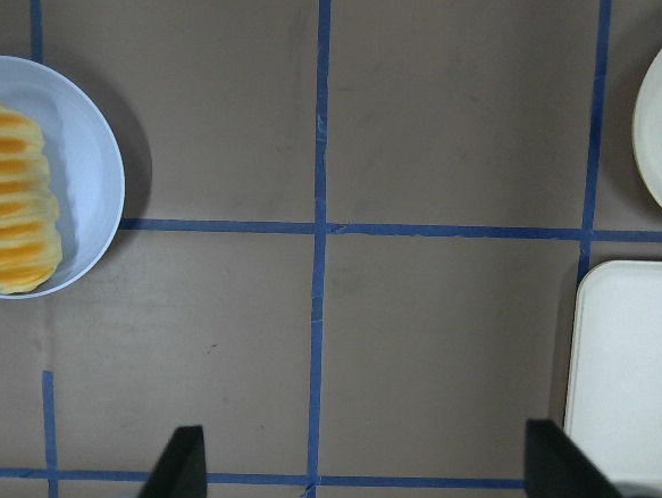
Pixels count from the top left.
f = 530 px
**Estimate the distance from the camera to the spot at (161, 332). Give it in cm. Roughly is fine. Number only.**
48

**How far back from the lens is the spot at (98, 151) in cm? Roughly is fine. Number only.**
45

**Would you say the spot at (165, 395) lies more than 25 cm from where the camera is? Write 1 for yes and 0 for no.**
1

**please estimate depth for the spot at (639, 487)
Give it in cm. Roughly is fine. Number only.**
51

